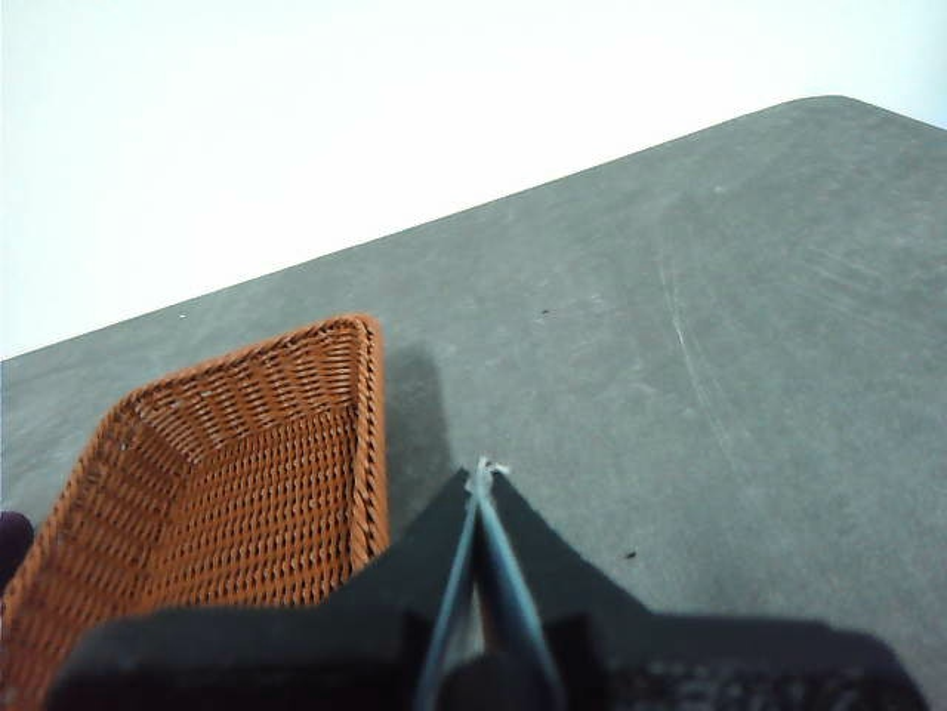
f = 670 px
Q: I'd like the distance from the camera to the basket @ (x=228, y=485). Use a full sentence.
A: The image puts the basket at a depth of 43.3 cm.
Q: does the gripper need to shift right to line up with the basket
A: Nope
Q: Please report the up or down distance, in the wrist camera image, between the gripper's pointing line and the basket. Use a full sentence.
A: Looking through the wrist camera, the vertical separation between the gripper's forward line and the basket is 16.3 cm down.
